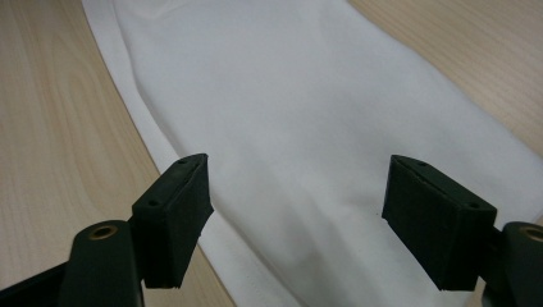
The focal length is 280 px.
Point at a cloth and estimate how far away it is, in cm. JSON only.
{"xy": [307, 128], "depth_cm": 17.9}
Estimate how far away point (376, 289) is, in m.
0.14
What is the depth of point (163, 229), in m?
0.07
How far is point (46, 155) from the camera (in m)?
0.17
